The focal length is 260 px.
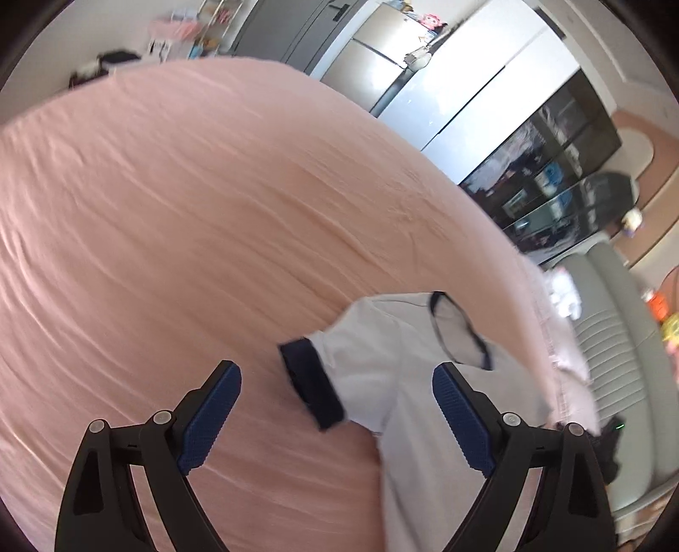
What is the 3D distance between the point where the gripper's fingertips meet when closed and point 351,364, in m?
0.064

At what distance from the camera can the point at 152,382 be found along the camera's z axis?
117 millimetres

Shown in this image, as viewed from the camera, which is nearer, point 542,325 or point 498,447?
point 498,447

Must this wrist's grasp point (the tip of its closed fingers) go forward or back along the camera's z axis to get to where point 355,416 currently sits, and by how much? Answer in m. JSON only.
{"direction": "forward", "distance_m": 0.044}

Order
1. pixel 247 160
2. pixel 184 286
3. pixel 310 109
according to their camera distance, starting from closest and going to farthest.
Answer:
1. pixel 184 286
2. pixel 247 160
3. pixel 310 109

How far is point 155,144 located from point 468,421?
0.350m

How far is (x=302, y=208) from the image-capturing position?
28.7cm

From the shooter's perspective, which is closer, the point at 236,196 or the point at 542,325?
the point at 236,196

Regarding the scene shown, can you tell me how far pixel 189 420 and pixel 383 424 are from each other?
6.18 inches

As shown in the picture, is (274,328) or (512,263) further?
(512,263)

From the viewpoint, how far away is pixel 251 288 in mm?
194

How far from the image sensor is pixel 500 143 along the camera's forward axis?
1.365 metres

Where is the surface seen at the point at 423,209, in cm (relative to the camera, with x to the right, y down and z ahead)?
(18.8, -17.4, 52.4)

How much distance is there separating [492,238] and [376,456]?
940 mm

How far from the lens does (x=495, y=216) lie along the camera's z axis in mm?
1843

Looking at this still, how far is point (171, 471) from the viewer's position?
0.140 ft

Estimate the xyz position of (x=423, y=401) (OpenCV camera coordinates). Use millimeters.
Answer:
(70, 90, 188)

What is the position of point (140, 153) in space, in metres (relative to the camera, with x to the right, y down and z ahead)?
(-0.206, -0.144, 0.188)

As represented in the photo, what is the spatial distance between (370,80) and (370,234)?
5.560ft

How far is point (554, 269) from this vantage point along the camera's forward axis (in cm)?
99.6

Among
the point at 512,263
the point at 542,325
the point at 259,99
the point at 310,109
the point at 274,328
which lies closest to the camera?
the point at 274,328

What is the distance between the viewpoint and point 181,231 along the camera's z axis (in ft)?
0.594

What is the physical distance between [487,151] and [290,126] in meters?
1.709

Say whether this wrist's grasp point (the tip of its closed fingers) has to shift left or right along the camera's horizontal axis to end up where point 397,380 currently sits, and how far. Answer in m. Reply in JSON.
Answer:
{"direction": "right", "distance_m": 0.049}

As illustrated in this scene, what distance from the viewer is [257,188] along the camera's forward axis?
262mm

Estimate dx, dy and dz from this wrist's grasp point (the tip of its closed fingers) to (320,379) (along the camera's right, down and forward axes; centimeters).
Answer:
(-1.0, 2.4, 3.4)

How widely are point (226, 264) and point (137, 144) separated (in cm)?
19.1
